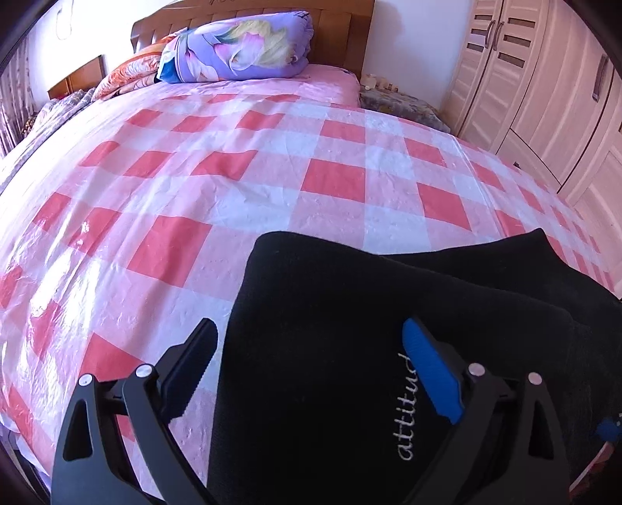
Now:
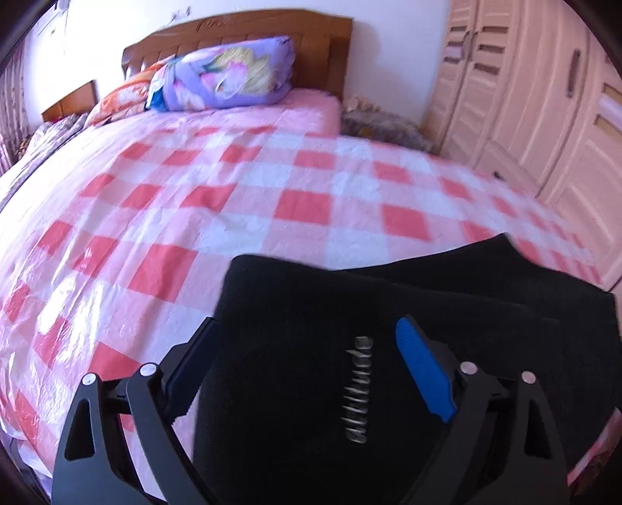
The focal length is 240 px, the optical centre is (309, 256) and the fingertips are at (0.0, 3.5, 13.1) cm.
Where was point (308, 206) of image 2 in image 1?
[340, 180]
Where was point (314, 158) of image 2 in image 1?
[342, 129]
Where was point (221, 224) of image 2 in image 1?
[240, 194]
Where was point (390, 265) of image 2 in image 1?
[433, 253]
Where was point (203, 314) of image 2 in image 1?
[219, 303]
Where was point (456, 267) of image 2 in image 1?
[497, 262]
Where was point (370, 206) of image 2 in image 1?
[407, 184]
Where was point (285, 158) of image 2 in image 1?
[311, 127]
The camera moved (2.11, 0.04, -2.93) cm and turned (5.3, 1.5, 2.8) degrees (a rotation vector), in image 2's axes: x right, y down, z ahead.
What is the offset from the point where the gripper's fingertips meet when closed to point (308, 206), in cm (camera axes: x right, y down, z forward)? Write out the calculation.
In image 1: (340, 180)
Lens distortion: small
With the camera's turn undone = (340, 180) rotated by (-5.3, -1.5, -2.8) degrees = (330, 203)
Parallax in x = 330 − 308 = 22 px
Pixels from centre = 330 − 309 = 21 px
Depth = (focal length × move right − pixels from centre × move ahead) ÷ parallax = (240 × 2.11 − 21 × (-2.93)) ÷ 22 = (506.4 − (-61.53)) ÷ 22 = 567.93 ÷ 22 = 25.8 cm
Right of the camera = (x − centre x) × depth ÷ focal length = (308 − 309) × 25.8 ÷ 240 = -0.1 cm
Down from the camera = (y − centre y) × depth ÷ focal length = (206 − 256) × 25.8 ÷ 240 = -5.4 cm
Offset = (right, down, depth) − fingertips = (-0.1, -5.4, 25.8) − (0.0, 3.5, 13.1) = (-0.1, -8.9, 12.7) cm
Between the fingers? no
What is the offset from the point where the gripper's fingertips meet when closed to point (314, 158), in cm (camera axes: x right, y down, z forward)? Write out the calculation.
In image 1: (342, 129)
Lens distortion: too large to triangulate
Estimated depth ≈ 32.3 cm
Right of the camera ≈ 0.7 cm
Down from the camera ≈ -14.0 cm
Offset = (right, down, depth) − fingertips = (0.7, -14.0, 32.3) − (0.0, 3.5, 13.1) = (0.7, -17.5, 19.2) cm
Between the fingers? no
